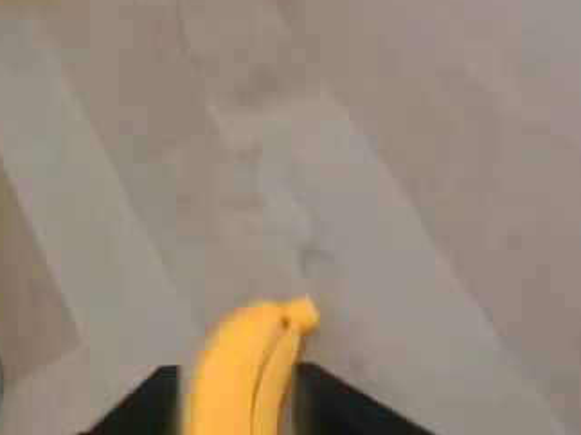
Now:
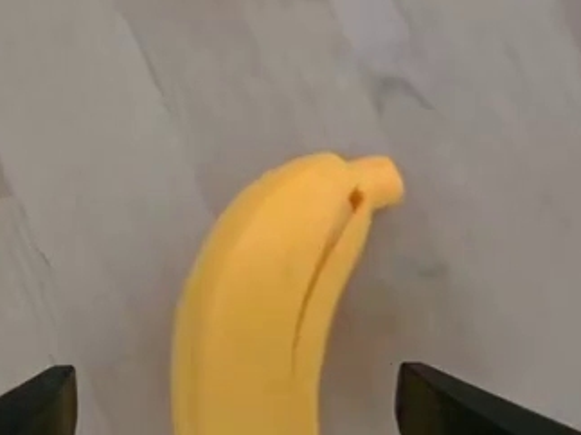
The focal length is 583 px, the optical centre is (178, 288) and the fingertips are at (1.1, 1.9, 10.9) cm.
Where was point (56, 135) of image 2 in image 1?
[107, 304]
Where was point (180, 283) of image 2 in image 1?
[189, 388]
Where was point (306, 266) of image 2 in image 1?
[255, 363]
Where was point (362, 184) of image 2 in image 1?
[288, 315]
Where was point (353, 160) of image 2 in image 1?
[284, 300]
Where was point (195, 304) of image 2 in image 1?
[191, 396]
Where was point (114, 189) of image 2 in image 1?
[144, 333]
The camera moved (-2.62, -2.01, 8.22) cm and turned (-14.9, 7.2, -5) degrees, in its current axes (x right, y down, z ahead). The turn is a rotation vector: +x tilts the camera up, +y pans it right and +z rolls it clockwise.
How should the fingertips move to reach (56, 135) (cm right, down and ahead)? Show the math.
Same point in image 1: (107, 304)
Lens distortion: small
Corrected for the turn = (107, 304) rotated by (14.9, -7.2, 5) degrees = (33, 138)
Shift in x = 33 - 56 = -23 px
Pixels from centre = 33 - 178 = -145 px
Depth = (focal length · move right - pixels from centre · move ahead) / shift = (583 · (-2.62) - (-145) · 8.22) / (-23) = (-1527.46 - (-1191.9)) / (-23) = -335.56 / (-23) = 14.6 cm
Right of the camera = (x - centre x) · depth / focal length = (56 - 178) · 14.6 / 583 = -3.1 cm
Down from the camera = (y - centre y) · depth / focal length = (135 - 288) · 14.6 / 583 = -3.8 cm
From the fingertips = (right, down, depth) - fingertips = (-3.1, -3.8, 14.6) - (1.1, 1.9, 10.9) = (-4.2, -5.7, 3.7) cm
If I closed now, would that point be between the fingertips? no
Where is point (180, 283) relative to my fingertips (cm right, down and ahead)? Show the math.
Same point in image 1: (189, 388)
Lens distortion: small
Corrected for the turn = (189, 388) rotated by (14.9, -7.2, 5) degrees = (113, 233)
Shift in x = 113 - 180 = -67 px
Pixels from centre = 113 - 178 = -65 px
Depth = (focal length · move right - pixels from centre · move ahead) / shift = (583 · (-2.62) - (-65) · 8.22) / (-67) = (-1527.46 - (-534.3)) / (-67) = -993.16 / (-67) = 14.8 cm
Right of the camera = (x - centre x) · depth / focal length = (180 - 178) · 14.8 / 583 = 0.1 cm
Down from the camera = (y - centre y) · depth / focal length = (283 - 288) · 14.8 / 583 = -0.1 cm
From the fingertips = (right, down, depth) - fingertips = (0.1, -0.1, 14.8) - (1.1, 1.9, 10.9) = (-1.0, -2.0, 3.9) cm
If I closed now, would that point be between the fingertips? no
